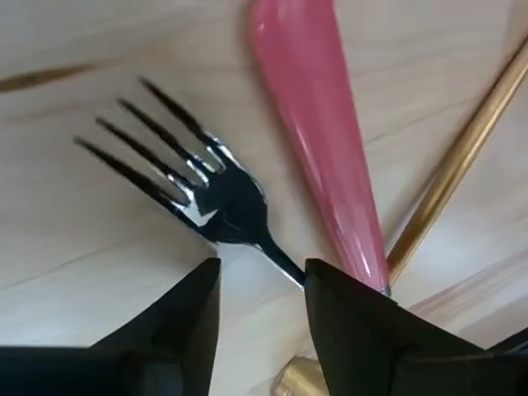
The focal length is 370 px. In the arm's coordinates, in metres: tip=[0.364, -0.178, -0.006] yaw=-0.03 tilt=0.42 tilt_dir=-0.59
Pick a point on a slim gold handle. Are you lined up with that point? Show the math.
Slim gold handle: at (475, 135)
Spot straight below the gripper: (257, 268)
Gap right in the image ≈ 0.065 m
Gap up in the image ≈ 0.035 m
Image right, in the arm's axes = (cos(yaw), sin(yaw)) = (cos(-0.03), sin(-0.03)) = (1.000, -0.030)
Image up, in the arm's axes = (-sin(yaw), cos(yaw)) = (0.030, 1.000)
Move = gap right × image right + gap up × image up = 0.065 × (1.000, -0.030) + 0.035 × (0.030, 1.000) = (0.066, 0.033) m
Goal = tip + move = (0.364, -0.178) + (0.066, 0.033) = (0.430, -0.145) m
Distance to move = √(0.066² + 0.033²) = 0.074 m
Lined up (within 0.02 m)? 0.074 ≥ 0.02, so no
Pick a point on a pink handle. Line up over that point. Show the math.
Pink handle: at (321, 148)
Spot straight below the gripper: (257, 268)
Gap right in the image ≈ 0.014 m
Gap up in the image ≈ 0.038 m
Image right, in the arm's axes = (cos(yaw), sin(yaw)) = (cos(-0.03), sin(-0.03)) = (1.000, -0.030)
Image up, in the arm's axes = (-sin(yaw), cos(yaw)) = (0.030, 1.000)
Move = gap right × image right + gap up × image up = 0.014 × (1.000, -0.030) + 0.038 × (0.030, 1.000) = (0.015, 0.038) m
Goal = tip + move = (0.364, -0.178) + (0.015, 0.038) = (0.379, -0.140) m
Distance to move = √(0.015² + 0.038²) = 0.041 m
Lined up before moving (within 0.02 m)? 0.041 ≥ 0.02, so no
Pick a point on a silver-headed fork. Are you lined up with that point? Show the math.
Silver-headed fork: at (199, 187)
Spot straight below the gripper: (257, 268)
Gap right in the image ≈ -0.017 m
Gap up in the image ≈ 0.031 m
Image right, in the arm's axes = (cos(yaw), sin(yaw)) = (cos(-0.03), sin(-0.03)) = (1.000, -0.030)
Image up, in the arm's axes = (-sin(yaw), cos(yaw)) = (0.030, 1.000)
Move = gap right × image right + gap up × image up = -0.017 × (1.000, -0.030) + 0.031 × (0.030, 1.000) = (-0.016, 0.032) m
Goal = tip + move = (0.364, -0.178) + (-0.016, 0.032) = (0.348, -0.146) m
Distance to move = √((-0.016)² + 0.032²) = 0.036 m
Lined up (within 0.02 m)? 0.036 ≥ 0.02, so no
